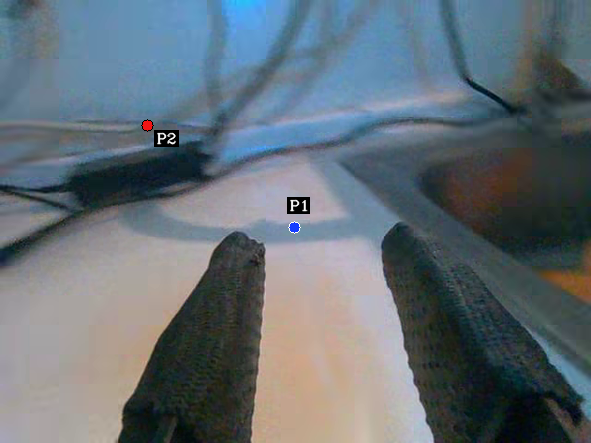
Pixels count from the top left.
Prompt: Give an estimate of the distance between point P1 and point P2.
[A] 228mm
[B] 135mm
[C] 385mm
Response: A

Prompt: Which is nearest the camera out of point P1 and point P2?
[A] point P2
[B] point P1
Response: B

